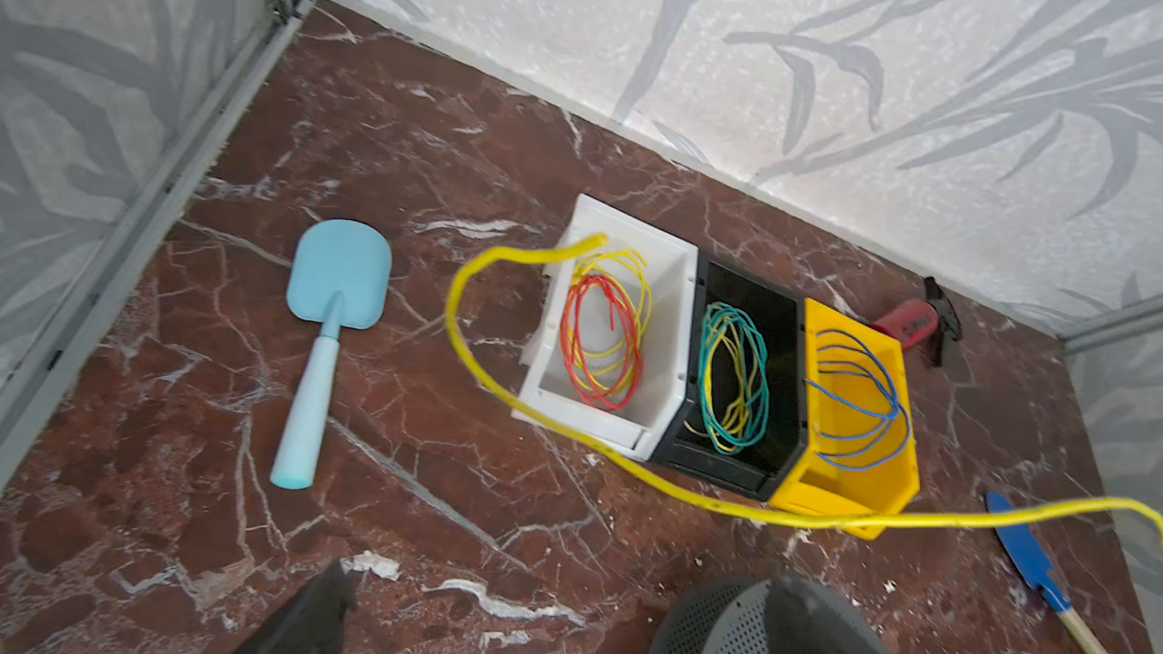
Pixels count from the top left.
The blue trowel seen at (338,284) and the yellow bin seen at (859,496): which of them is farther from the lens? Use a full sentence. Out of the blue trowel seen at (338,284) and the yellow bin seen at (859,496), the one further from the camera is the yellow bin.
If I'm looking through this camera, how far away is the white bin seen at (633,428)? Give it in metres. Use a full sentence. In this image, the depth of the white bin seen at (633,428) is roughly 0.404 metres.
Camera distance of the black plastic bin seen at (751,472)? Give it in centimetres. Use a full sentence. The black plastic bin seen at (751,472) appears at a camera distance of 42.7 centimetres.
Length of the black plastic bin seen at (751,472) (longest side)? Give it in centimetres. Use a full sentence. The true length of the black plastic bin seen at (751,472), not its pixel size, is 18.3 centimetres.
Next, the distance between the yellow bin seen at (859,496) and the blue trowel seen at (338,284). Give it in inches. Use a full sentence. The distance separating the yellow bin seen at (859,496) and the blue trowel seen at (338,284) is roughly 20.1 inches.
